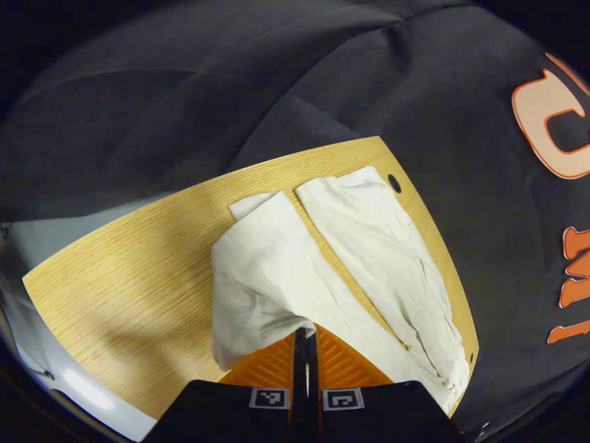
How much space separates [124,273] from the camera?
13.3 cm

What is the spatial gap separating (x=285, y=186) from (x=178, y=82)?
37.0 centimetres

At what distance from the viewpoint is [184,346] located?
5.30 inches

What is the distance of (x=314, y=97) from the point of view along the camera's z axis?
500 millimetres

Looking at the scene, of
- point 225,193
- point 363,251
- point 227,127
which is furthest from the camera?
point 227,127

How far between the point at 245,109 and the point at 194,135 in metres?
0.16

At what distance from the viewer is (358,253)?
0.30 meters

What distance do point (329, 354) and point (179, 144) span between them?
2.113ft

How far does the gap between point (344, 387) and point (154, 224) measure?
19.0cm

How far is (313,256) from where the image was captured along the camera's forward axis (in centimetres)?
24.0

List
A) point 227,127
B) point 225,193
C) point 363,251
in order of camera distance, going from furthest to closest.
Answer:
point 227,127
point 363,251
point 225,193

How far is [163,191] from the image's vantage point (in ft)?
2.38

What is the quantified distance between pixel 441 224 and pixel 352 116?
48.0 cm

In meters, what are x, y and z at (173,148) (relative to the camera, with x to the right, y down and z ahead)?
(-0.348, -0.238, 0.537)

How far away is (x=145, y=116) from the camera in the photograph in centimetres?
36.8

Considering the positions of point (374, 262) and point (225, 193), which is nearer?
point (225, 193)

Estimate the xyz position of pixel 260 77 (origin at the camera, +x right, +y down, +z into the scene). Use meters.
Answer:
(-0.086, -0.388, 0.418)

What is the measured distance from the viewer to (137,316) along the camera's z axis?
0.12 meters

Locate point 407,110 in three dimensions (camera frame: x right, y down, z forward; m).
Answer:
(0.304, -0.356, 0.485)

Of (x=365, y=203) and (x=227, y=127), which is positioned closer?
(x=365, y=203)

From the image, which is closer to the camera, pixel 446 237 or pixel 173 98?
pixel 173 98

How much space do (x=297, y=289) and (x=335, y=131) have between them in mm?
547

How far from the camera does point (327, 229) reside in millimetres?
280
